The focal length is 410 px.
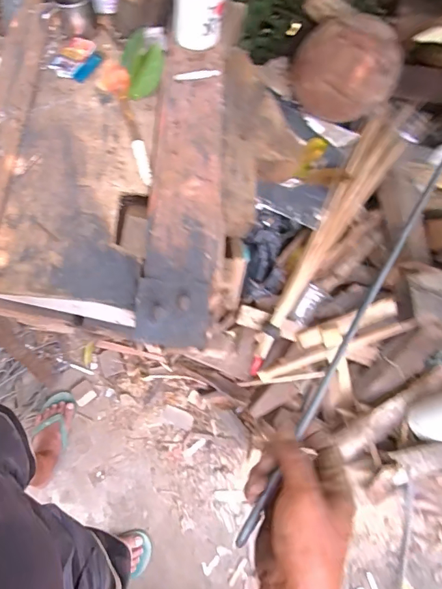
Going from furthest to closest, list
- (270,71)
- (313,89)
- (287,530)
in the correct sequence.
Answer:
(270,71) → (313,89) → (287,530)

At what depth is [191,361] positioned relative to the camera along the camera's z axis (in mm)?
1250

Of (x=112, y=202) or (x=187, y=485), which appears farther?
(x=187, y=485)

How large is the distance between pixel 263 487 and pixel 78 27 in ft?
2.813

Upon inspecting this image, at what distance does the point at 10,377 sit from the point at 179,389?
1.731 feet

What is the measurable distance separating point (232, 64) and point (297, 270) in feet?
1.674

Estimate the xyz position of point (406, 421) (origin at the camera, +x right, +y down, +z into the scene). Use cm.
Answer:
(40.8, 28.7, 107.7)

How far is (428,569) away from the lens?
1316 mm

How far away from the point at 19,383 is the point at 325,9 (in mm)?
1314

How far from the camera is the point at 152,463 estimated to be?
1.263m

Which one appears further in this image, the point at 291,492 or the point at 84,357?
the point at 84,357

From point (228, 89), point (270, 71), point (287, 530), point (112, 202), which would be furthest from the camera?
point (270, 71)

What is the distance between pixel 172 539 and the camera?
1.230m

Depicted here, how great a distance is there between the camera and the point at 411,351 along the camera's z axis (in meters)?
1.080

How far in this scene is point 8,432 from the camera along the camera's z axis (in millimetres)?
769

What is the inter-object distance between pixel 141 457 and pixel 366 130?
1.082m

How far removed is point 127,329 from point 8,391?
0.718 m

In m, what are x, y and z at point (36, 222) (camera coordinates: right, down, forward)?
(-0.307, -0.119, 0.633)

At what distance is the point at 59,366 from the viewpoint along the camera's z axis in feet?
4.158

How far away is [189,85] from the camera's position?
2.312ft

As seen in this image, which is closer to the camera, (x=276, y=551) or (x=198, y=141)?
(x=276, y=551)

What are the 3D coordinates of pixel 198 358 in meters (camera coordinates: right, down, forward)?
(-0.082, 0.185, 1.245)

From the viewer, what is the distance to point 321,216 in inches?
40.86
